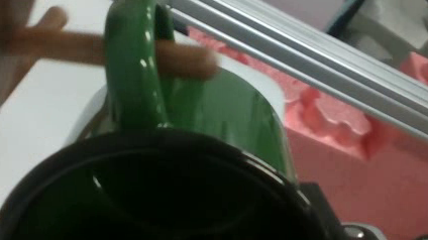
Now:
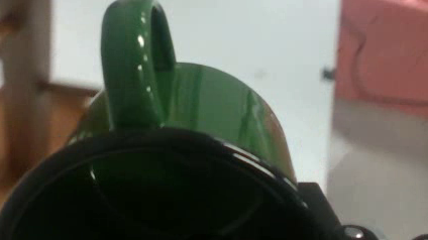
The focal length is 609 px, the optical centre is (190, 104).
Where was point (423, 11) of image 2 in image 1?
[338, 151]
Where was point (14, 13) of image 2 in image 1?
out of view
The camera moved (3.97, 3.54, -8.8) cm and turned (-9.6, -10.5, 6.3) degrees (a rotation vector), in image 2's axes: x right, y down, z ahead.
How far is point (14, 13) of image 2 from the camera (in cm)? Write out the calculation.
In image 1: out of view, so can't triangulate
Depth ≈ 30.1 cm
